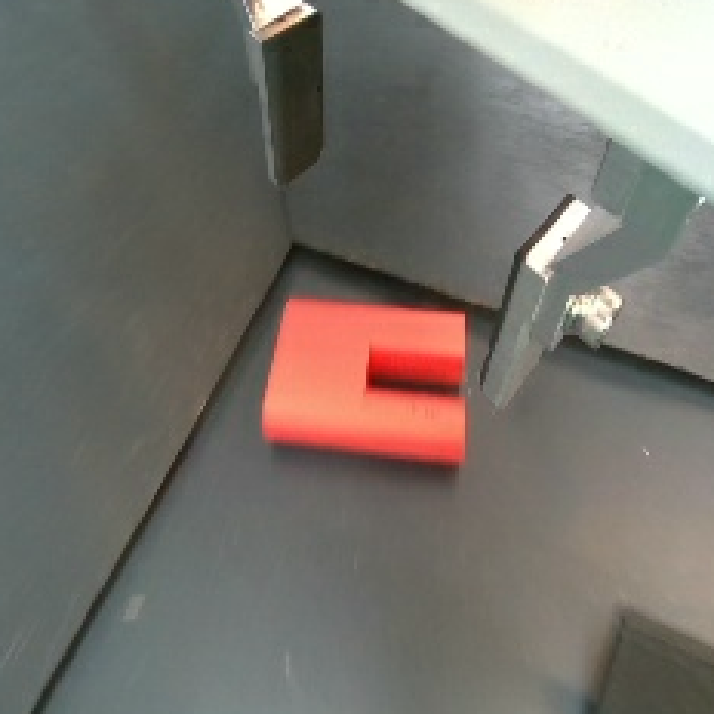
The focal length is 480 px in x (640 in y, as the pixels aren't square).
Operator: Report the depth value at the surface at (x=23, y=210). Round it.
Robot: 0.21 m
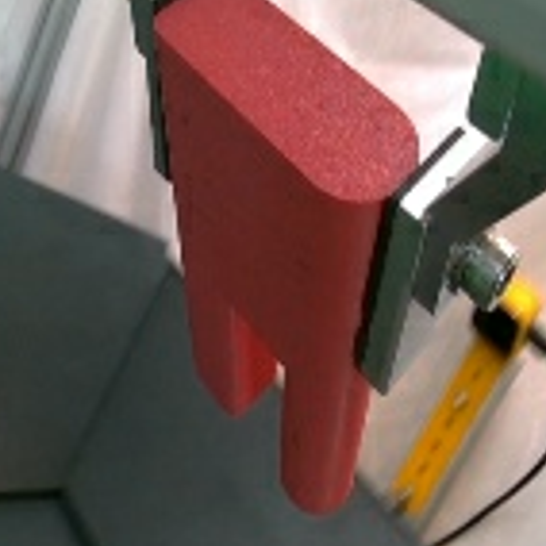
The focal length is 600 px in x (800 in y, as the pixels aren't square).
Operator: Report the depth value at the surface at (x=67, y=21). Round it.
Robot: 0.96 m
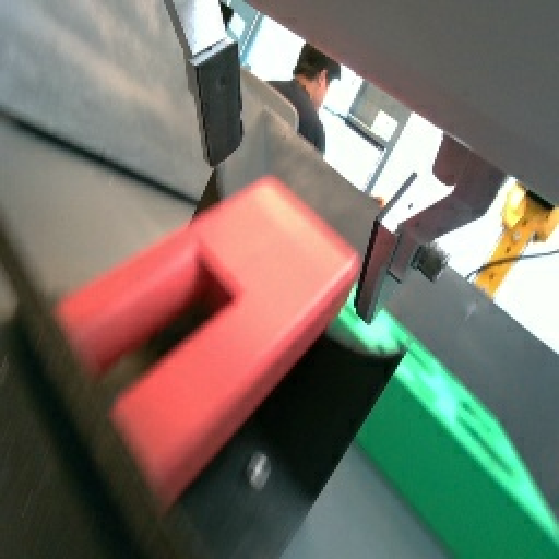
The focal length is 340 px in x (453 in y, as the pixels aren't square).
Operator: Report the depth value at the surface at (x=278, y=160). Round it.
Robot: 0.66 m
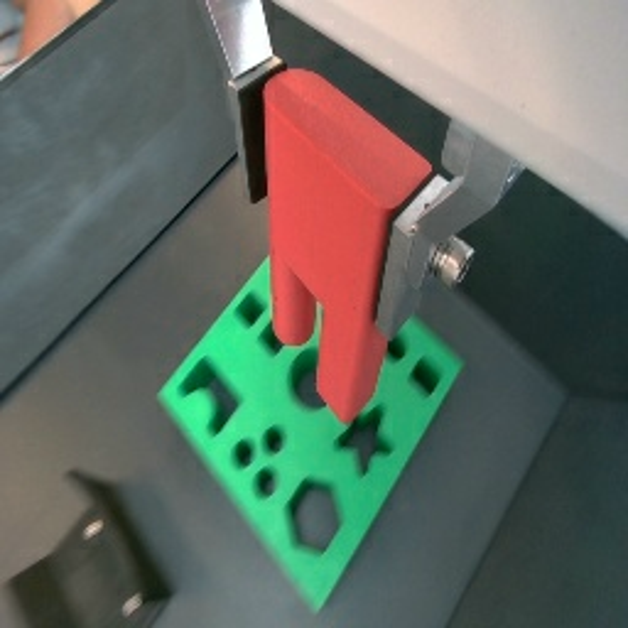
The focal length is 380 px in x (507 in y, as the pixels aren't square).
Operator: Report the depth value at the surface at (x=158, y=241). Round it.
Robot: 0.54 m
